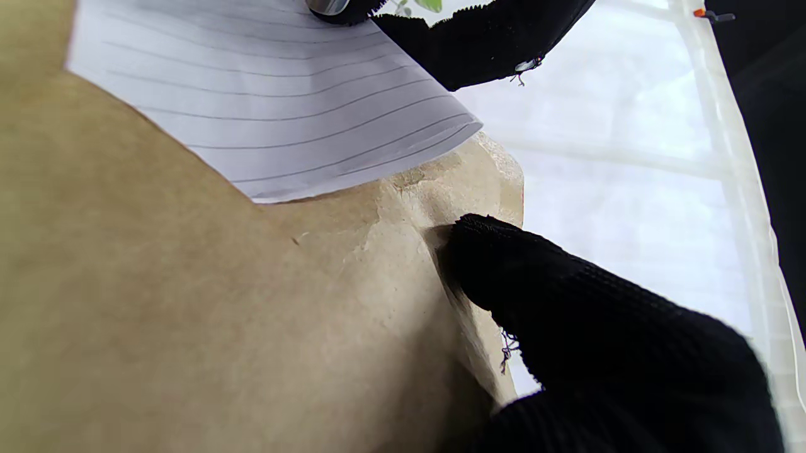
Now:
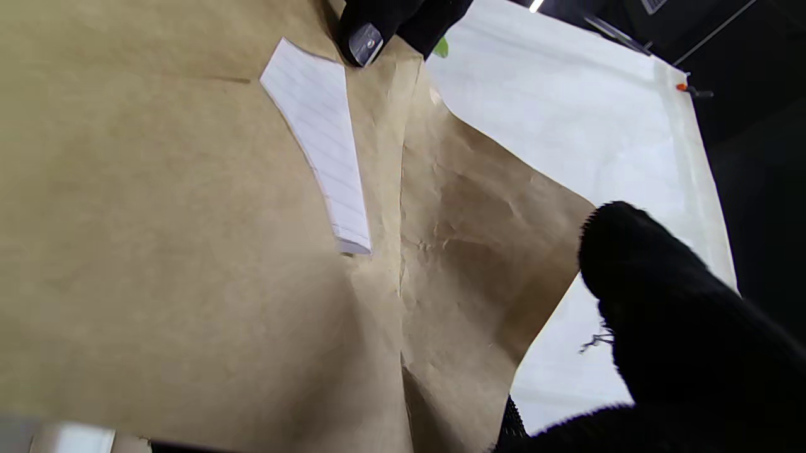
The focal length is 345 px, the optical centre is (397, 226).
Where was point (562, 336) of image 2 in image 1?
hidden
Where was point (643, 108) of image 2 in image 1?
[659, 42]
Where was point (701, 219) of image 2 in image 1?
[730, 157]
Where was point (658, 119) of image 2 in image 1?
[676, 52]
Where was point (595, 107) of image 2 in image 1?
[607, 47]
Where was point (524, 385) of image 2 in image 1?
hidden
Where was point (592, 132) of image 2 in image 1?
[606, 75]
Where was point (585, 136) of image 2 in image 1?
[599, 81]
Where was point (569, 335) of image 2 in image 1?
hidden
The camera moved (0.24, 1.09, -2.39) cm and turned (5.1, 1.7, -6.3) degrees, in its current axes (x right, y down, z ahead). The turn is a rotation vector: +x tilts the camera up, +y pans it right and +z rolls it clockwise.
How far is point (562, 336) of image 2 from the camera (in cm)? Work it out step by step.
Match in image 1: hidden, so can't triangulate
Estimated depth ≈ 56.2 cm
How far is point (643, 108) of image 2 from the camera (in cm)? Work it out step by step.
Match in image 1: (659, 42)
Lens distortion: small
Without the rotation = (659, 42) rotated by (-5.1, -1.7, 6.3) degrees = (650, 110)
Shift in x = 650 − 643 = 7 px, too small to triangulate
Estimated depth ≈ 89.7 cm
